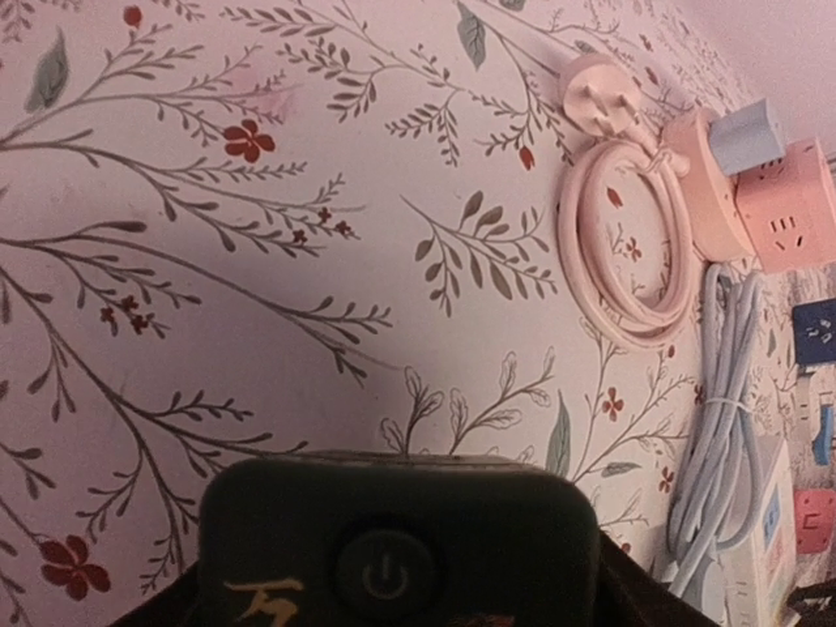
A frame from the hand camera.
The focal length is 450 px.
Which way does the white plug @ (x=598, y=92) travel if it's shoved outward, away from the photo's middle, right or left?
right
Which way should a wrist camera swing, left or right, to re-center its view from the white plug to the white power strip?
right
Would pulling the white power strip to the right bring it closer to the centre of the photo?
no
